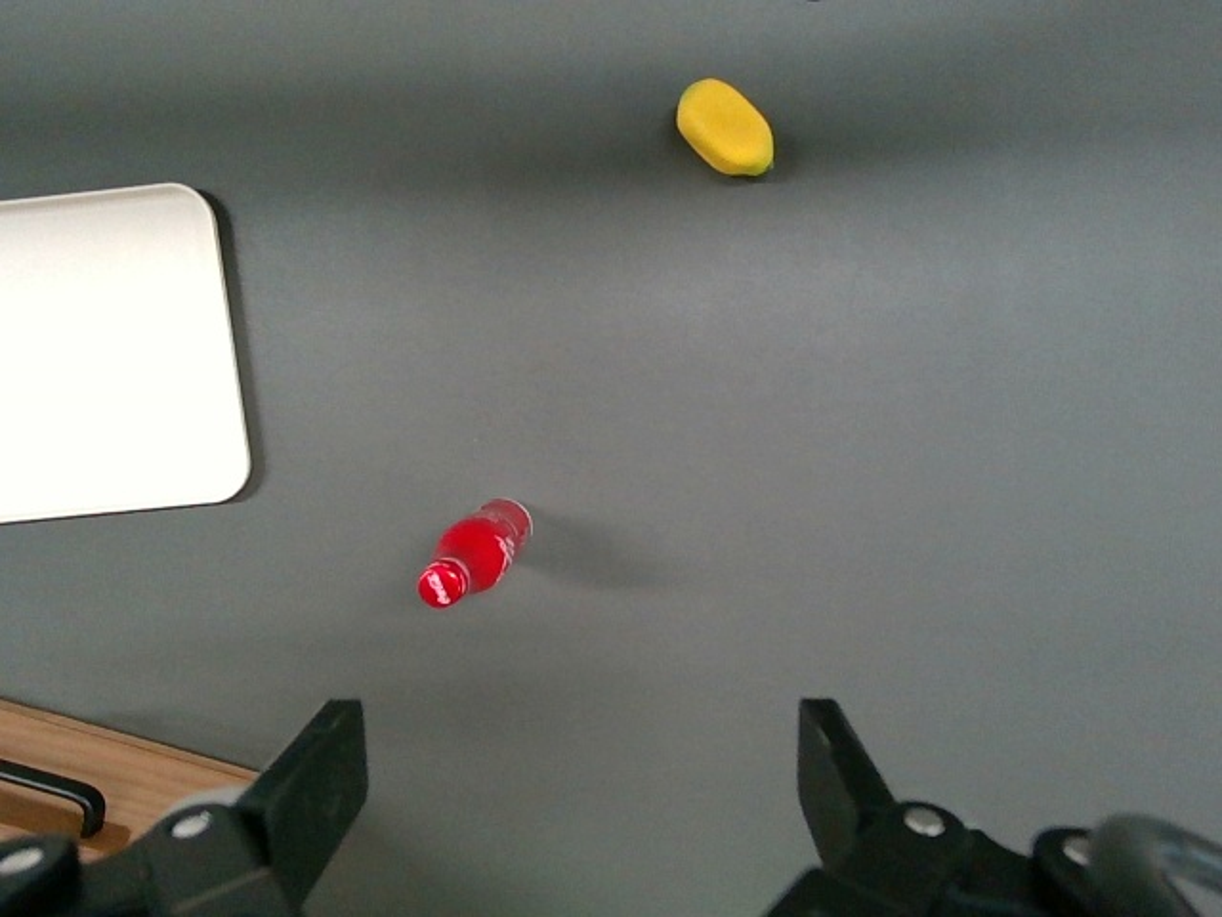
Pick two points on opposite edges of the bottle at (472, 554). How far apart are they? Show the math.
Physical span ≈ 4.8 cm
Endpoints: (444, 535), (502, 574)
Span in pixels = √((502 − 444)² + (574 − 535)²) = 70 px
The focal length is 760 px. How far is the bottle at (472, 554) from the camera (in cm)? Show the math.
Distance = focal length × physical span ÷ span in pixels = 760 × 4.8 ÷ 70 = 52.1 cm
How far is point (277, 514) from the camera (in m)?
0.639
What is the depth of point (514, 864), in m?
0.674
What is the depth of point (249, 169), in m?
0.608
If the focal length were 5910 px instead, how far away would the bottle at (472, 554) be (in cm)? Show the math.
Distance = focal length × physical span ÷ span in pixels = 5910 × 4.8 ÷ 70 = 405.3 cm
